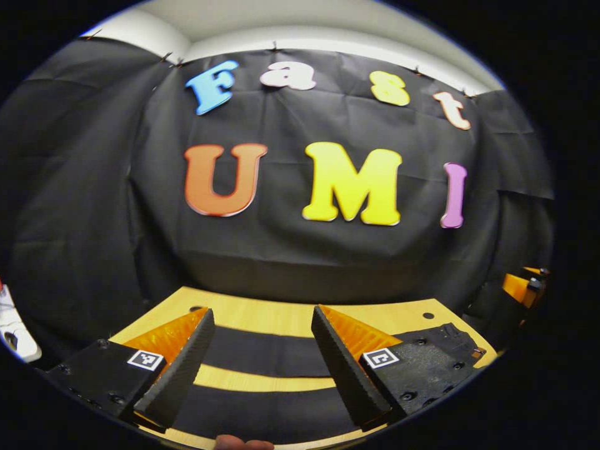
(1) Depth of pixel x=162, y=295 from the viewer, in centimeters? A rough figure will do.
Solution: Somewhere near 65 cm.
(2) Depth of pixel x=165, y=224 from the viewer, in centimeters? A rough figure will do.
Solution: Somewhere near 62 cm.
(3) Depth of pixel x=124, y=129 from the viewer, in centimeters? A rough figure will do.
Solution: Somewhere near 52 cm.
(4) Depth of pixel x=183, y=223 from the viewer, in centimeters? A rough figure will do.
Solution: Somewhere near 63 cm.
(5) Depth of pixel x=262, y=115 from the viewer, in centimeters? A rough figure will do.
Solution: Somewhere near 64 cm.
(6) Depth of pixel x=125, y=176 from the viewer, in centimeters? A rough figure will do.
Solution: Somewhere near 57 cm.
